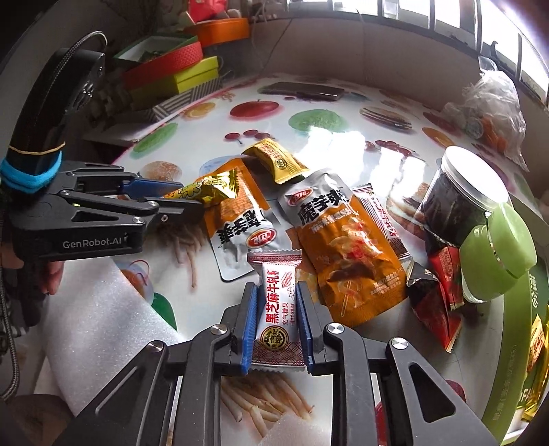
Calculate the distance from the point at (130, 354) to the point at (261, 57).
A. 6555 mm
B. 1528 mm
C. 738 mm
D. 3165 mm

C. 738 mm

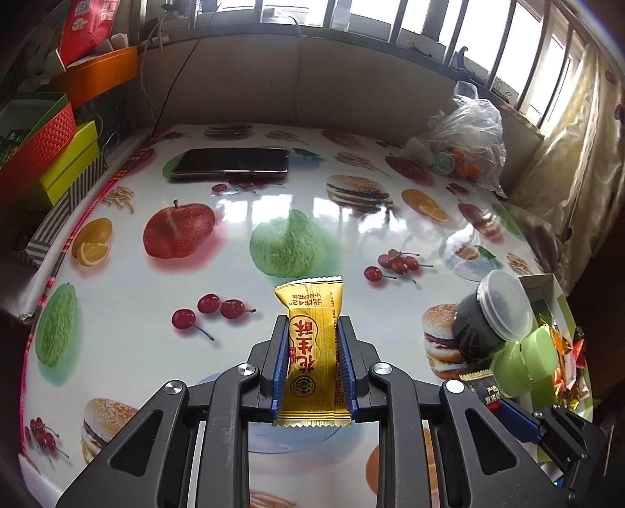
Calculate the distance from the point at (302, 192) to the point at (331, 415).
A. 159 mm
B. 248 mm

B. 248 mm

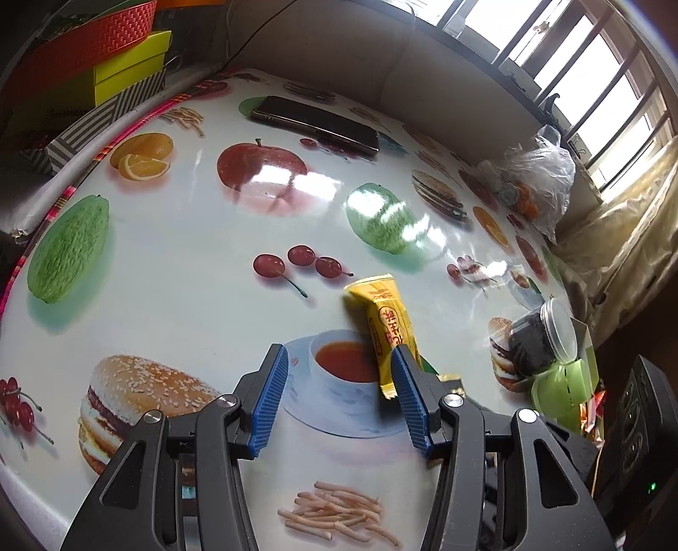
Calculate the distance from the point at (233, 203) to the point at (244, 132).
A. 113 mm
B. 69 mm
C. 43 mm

A. 113 mm

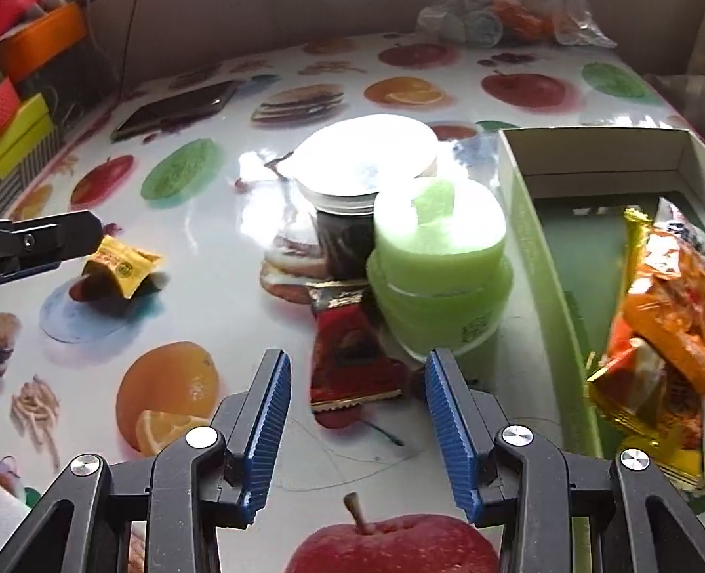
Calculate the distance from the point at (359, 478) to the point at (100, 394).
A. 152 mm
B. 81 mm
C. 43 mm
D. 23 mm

A. 152 mm

